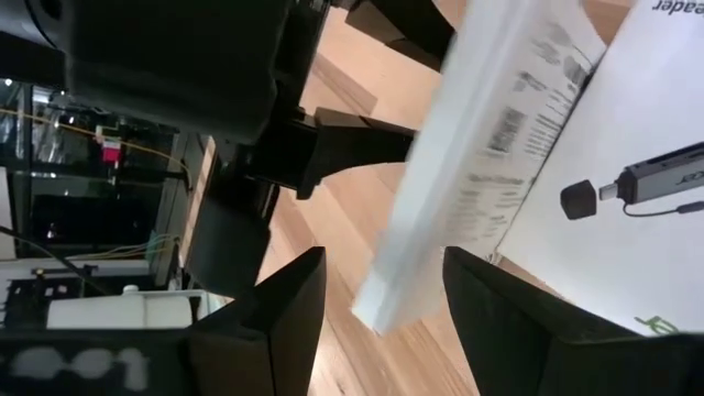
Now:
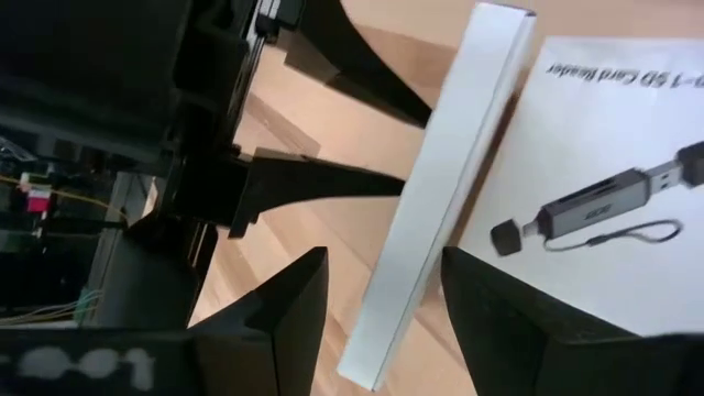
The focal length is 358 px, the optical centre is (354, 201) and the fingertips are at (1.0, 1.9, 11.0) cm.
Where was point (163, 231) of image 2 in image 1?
[238, 189]
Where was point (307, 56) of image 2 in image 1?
[370, 18]
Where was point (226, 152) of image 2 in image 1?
[292, 117]
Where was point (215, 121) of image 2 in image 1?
[285, 88]
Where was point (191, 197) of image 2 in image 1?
[265, 161]
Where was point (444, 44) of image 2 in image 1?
out of view
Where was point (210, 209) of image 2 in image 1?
[281, 172]
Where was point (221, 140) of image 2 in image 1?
[289, 105]
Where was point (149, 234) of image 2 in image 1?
[225, 192]
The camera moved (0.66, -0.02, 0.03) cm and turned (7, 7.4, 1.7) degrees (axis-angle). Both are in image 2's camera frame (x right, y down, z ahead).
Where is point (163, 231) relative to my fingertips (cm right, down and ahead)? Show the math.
Match in image 1: (238, 189)
Lens distortion: small
Without the rotation = (238, 189) rotated by (-7, -7.4, -1.7) degrees = (184, 238)
Parallax in x = 184 - 163 = 21 px
Pixels from centre = 184 - 354 = -170 px
Depth = (focal length * move right - pixels from centre * move ahead) / parallax = (358 * 0.66 - (-170) * 0.03) / 21 = (236.28 - (-5.1)) / 21 = 241.38 / 21 = 11.5 cm
Right of the camera = (x - centre x) * depth / focal length = (163 - 354) * 11.5 / 358 = -6.1 cm
Down from the camera = (y - centre y) * depth / focal length = (231 - 201) * 11.5 / 358 = 1.0 cm
From the fingertips = (right, down, depth) - fingertips = (-6.1, 1.0, 11.5) - (1.0, 1.9, 11.0) = (-7.1, -0.9, 0.5) cm
If I closed now, would that point be between the fingertips? no
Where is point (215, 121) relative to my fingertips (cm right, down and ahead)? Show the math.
Match in image 1: (285, 88)
Lens distortion: small
Without the rotation = (285, 88) rotated by (-7, -7.4, -1.7) degrees = (236, 134)
Parallax in x = 236 - 215 = 21 px
Pixels from centre = 236 - 354 = -118 px
Depth = (focal length * move right - pixels from centre * move ahead) / parallax = (358 * 0.66 - (-118) * 0.03) / 21 = (236.28 - (-3.54)) / 21 = 239.82 / 21 = 11.4 cm
Right of the camera = (x - centre x) * depth / focal length = (215 - 354) * 11.4 / 358 = -4.4 cm
Down from the camera = (y - centre y) * depth / focal length = (121 - 201) * 11.4 / 358 = -2.5 cm
From the fingertips = (right, down, depth) - fingertips = (-4.4, -2.5, 11.4) - (1.0, 1.9, 11.0) = (-5.4, -4.4, 0.4) cm
If I closed now, would that point be between the fingertips? no
